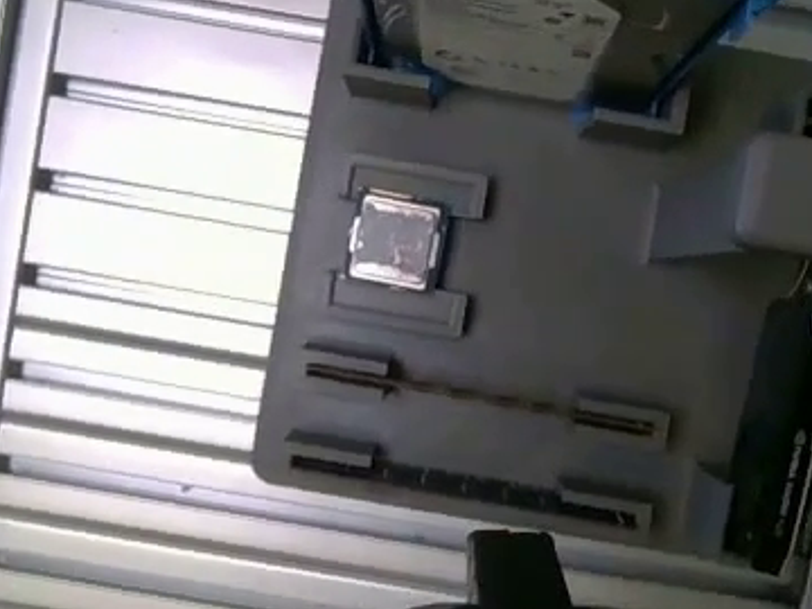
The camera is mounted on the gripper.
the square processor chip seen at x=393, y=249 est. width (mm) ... 36
